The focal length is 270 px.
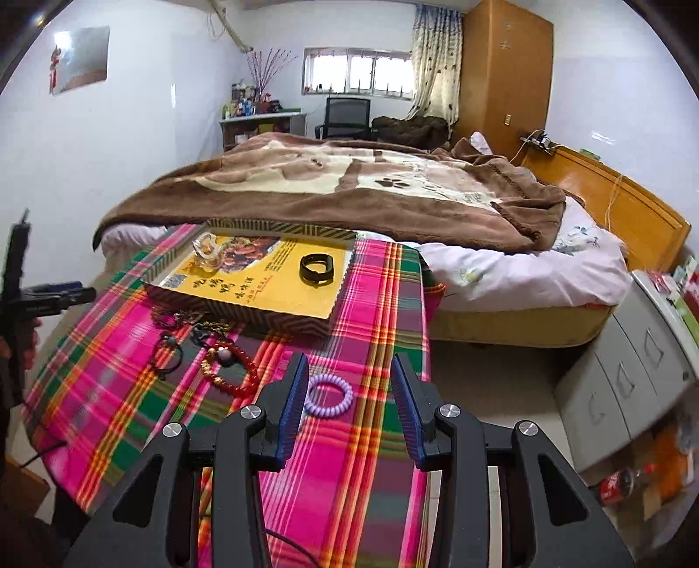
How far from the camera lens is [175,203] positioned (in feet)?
2.302

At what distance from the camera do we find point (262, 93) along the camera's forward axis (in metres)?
2.065

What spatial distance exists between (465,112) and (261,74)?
1.996 m

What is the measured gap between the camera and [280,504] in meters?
0.177

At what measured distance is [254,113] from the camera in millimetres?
2069

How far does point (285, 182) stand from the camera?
91.3cm

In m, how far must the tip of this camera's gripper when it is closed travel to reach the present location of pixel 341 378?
0.171

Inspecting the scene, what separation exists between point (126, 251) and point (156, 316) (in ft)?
1.665

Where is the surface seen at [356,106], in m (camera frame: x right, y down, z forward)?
(0.085, -1.772, 2.111)

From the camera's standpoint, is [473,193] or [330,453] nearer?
[330,453]

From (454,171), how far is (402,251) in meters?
1.110

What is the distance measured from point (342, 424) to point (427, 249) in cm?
47.2

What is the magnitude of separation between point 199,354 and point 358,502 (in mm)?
250

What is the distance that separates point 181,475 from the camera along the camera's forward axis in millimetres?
50

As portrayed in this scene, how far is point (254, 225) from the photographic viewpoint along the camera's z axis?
0.510 metres

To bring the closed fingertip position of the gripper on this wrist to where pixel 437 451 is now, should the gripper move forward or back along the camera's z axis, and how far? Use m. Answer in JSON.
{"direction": "back", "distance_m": 0.064}

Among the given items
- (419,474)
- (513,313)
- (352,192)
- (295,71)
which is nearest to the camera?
(419,474)

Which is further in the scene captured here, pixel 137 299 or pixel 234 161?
pixel 234 161

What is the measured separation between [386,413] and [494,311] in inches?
19.52

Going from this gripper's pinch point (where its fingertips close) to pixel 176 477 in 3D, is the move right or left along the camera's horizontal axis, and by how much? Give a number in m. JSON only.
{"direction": "left", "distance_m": 0.045}

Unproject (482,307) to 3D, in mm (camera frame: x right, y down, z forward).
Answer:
(335, 36, 607)

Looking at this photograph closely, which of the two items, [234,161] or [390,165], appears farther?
[390,165]

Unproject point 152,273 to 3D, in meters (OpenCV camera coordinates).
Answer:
(-0.333, -0.034, 0.371)

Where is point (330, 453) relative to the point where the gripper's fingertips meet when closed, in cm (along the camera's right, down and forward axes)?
(-1.7, 11.4, 9.2)

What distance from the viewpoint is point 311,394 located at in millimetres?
272

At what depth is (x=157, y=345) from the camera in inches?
11.63

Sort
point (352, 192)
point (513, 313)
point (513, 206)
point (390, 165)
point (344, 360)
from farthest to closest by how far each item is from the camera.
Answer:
point (390, 165), point (513, 206), point (352, 192), point (513, 313), point (344, 360)
